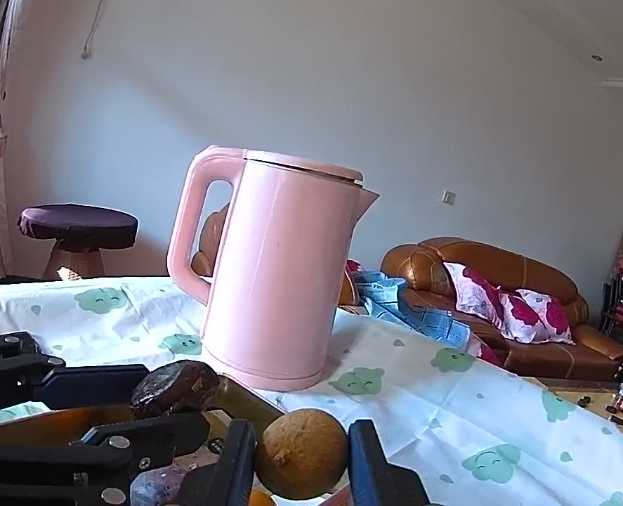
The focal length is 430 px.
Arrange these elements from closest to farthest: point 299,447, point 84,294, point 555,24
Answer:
point 299,447 → point 84,294 → point 555,24

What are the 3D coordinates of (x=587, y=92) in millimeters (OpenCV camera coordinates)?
(2541, -1600, 3232)

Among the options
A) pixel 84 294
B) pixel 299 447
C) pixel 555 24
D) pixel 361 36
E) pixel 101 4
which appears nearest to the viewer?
pixel 299 447

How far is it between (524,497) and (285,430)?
329 mm

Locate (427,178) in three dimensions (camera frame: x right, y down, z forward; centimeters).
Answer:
(79.7, -53.2, 289.6)

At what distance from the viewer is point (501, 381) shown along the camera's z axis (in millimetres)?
432

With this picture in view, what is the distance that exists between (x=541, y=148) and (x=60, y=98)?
11.403 feet

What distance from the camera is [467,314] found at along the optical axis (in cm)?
225.4

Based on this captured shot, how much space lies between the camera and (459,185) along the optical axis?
2.989 meters

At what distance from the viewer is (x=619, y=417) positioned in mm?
1367

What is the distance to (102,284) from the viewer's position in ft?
1.627

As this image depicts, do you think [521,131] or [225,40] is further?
[521,131]

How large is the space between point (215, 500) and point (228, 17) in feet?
8.807

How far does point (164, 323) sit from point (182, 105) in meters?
2.127

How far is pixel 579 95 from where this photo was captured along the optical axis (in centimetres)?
320.4

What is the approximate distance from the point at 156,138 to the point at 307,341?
86.90 inches

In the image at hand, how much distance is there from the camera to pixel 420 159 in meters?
2.856

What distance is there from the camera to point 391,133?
2749mm

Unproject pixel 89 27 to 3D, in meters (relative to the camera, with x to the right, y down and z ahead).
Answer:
(-1.244, -1.367, 2.020)

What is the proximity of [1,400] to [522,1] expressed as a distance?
370.2 centimetres

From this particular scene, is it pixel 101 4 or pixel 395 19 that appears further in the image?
pixel 395 19

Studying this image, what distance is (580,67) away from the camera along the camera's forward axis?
3149mm

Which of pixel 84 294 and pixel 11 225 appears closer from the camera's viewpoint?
pixel 84 294
